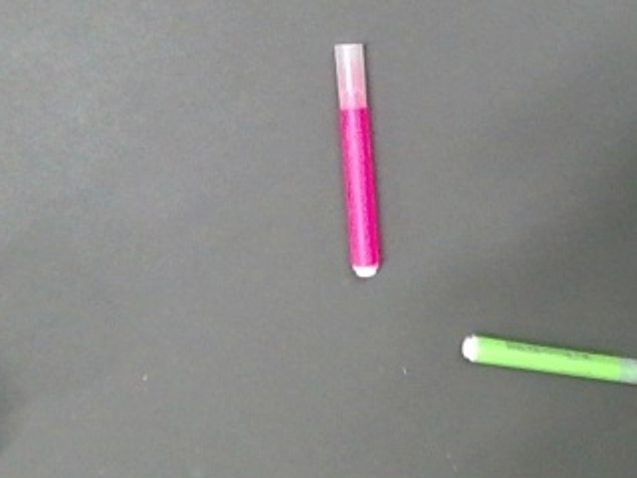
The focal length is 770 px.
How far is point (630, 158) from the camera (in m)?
0.461
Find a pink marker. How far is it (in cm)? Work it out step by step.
Position in the image: (353, 86)
Edges: (348, 44), (367, 276)
Size in the image = √((367 - 348)² + (276 - 44)²) = 233 px
Real size ≈ 13.3 cm
Distance from the camera = focal length · real size / size in the image = 770 · 13.3 / 233 = 44.0 cm
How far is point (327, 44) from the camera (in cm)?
43.3
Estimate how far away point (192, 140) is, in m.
0.441
